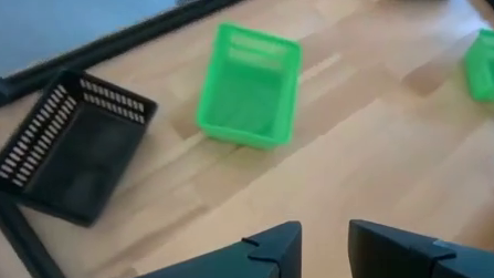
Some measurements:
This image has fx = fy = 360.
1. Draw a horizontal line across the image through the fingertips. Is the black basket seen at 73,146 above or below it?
The black basket seen at 73,146 appears above the fingertips in the image.
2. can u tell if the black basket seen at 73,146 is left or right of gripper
left
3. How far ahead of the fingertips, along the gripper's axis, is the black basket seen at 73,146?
Something like 30.3 cm.
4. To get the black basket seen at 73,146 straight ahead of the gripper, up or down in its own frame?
The gripper should go down.
